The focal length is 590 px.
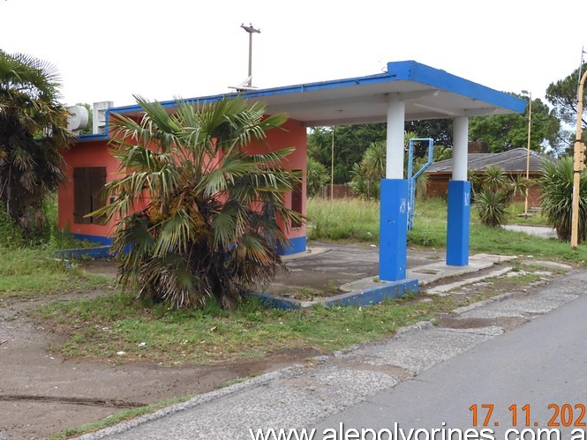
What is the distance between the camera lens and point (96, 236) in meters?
15.2

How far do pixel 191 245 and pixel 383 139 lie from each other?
44094mm

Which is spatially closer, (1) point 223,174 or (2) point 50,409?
(2) point 50,409

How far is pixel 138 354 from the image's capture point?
6.49 m

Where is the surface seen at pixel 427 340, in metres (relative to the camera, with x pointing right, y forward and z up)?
(1.65, 7.30, -1.48)

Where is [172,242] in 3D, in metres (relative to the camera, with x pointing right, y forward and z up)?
(-1.56, 7.59, -0.28)

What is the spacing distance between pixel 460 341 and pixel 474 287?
4.28 m

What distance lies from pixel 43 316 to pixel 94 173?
7.66 meters

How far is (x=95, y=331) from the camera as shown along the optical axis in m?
7.19

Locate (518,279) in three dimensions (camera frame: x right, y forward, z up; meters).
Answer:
(4.66, 12.33, -1.22)

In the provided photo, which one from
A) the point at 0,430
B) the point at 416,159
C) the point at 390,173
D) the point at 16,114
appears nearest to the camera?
the point at 0,430

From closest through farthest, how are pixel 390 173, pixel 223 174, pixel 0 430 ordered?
pixel 0 430
pixel 223 174
pixel 390 173

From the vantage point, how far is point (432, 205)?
122ft

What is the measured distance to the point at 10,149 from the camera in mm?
12908

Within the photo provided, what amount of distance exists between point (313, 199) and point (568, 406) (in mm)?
21834

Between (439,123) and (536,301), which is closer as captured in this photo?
(536,301)

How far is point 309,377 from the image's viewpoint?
5.74m

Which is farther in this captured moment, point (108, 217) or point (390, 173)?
point (390, 173)

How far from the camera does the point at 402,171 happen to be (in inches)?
400

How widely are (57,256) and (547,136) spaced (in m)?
47.0

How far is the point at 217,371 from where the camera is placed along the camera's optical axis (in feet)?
19.7

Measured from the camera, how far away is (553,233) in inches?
897

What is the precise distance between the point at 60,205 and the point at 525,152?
122ft
